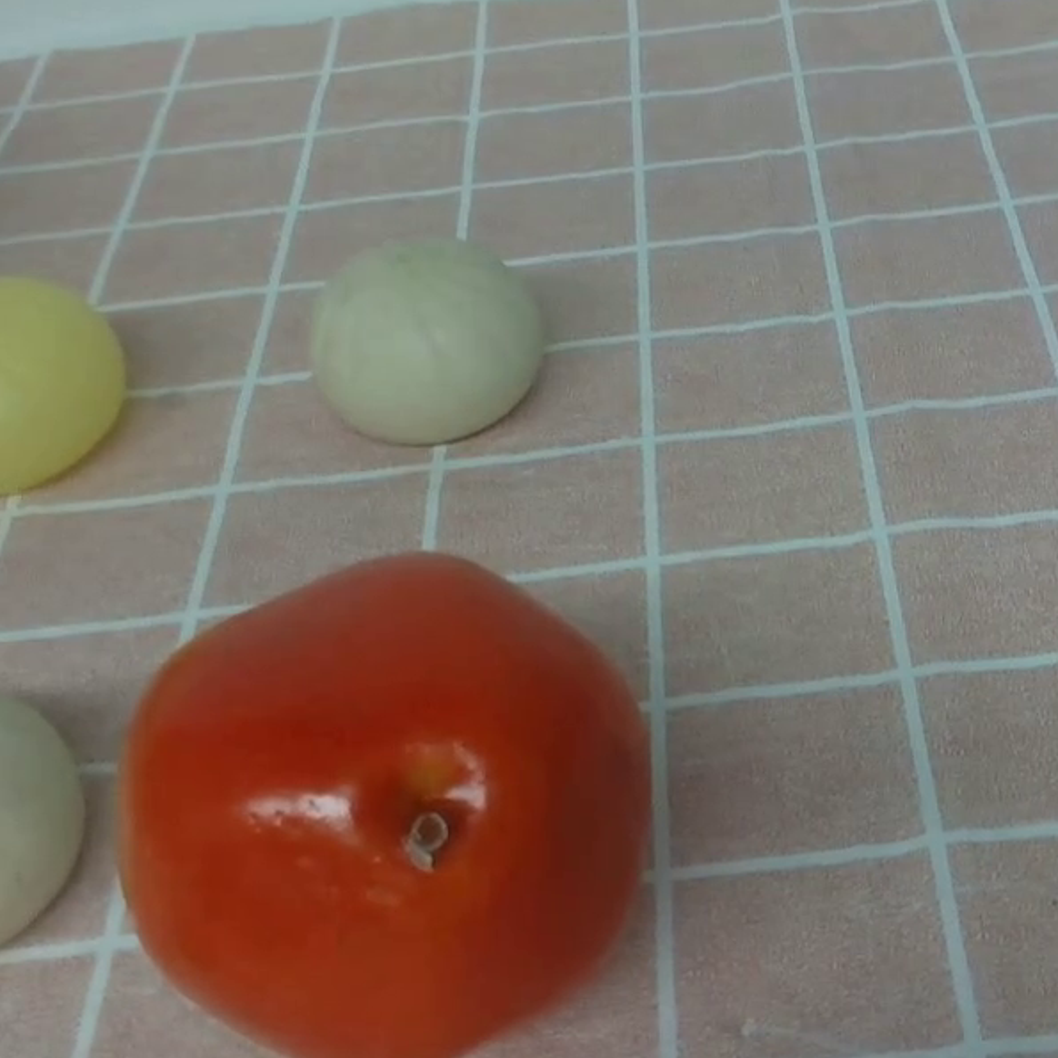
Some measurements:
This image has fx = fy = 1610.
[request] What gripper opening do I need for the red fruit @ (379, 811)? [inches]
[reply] 3.0 in
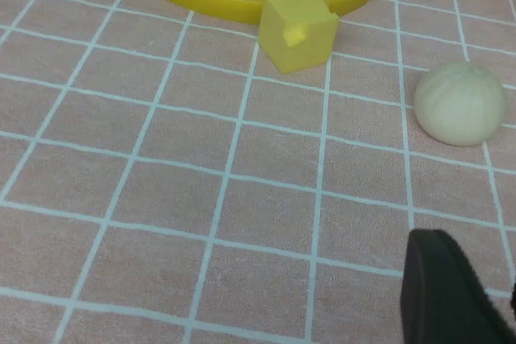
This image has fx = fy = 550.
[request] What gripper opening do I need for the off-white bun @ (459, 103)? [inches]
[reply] 2.1 in
